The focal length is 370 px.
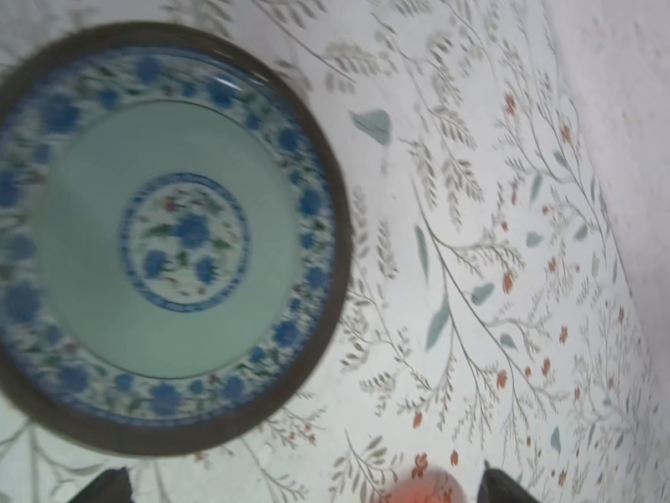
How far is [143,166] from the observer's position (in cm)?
14.3

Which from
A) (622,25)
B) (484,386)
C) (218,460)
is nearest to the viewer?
(218,460)

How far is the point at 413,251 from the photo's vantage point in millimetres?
241

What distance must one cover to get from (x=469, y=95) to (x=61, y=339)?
0.894 feet

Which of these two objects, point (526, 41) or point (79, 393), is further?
point (526, 41)

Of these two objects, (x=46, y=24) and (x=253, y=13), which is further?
(x=253, y=13)

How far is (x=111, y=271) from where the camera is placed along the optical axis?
5.37 inches

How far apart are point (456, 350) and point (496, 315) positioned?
0.05 metres

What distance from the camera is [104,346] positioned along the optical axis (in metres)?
0.13

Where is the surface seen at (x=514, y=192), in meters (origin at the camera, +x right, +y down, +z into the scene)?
(0.140, -0.043, 0.311)

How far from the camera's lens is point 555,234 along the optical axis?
356 mm

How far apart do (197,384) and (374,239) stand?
122 mm

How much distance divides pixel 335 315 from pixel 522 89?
243 millimetres

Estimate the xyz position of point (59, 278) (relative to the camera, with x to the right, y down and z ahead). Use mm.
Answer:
(-100, 9, 125)

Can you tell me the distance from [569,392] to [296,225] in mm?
363

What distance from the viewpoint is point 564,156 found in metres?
0.36

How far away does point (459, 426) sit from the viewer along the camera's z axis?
10.96 inches

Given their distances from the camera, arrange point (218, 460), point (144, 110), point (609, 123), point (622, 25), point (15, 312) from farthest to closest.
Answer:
1. point (609, 123)
2. point (622, 25)
3. point (218, 460)
4. point (144, 110)
5. point (15, 312)

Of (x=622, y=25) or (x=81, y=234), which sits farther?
(x=622, y=25)

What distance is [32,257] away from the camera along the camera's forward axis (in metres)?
0.12

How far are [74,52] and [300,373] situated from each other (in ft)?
0.47

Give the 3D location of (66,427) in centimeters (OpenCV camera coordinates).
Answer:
(-9.1, 5.6, 11.4)

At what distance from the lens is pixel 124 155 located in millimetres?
139
